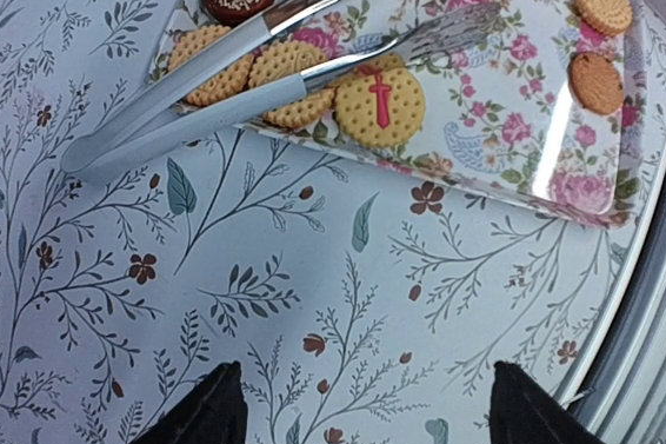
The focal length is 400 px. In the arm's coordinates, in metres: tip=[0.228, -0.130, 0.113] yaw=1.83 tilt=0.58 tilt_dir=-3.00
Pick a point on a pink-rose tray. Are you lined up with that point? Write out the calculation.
Pink-rose tray: at (506, 134)
Spot straight below the gripper: (351, 308)
Offset right in the picture ≈ 0.087 m
Offset up in the picture ≈ 0.095 m
Picture right, in the arm's axes = (cos(yaw), sin(yaw)) = (cos(1.83), sin(1.83)) = (-0.256, 0.967)
Picture up, in the arm's axes = (-sin(yaw), cos(yaw)) = (-0.967, -0.256)
Move = offset right · picture right + offset up · picture up = 0.087 · (-0.256, 0.967) + 0.095 · (-0.967, -0.256) = (-0.114, 0.060) m
Goal = tip + move = (0.228, -0.130) + (-0.114, 0.060) = (0.114, -0.070) m
Distance to move = √((-0.114)² + 0.060²) = 0.129 m
Lined up (within 0.02 m)? 0.129 ≥ 0.02, so no
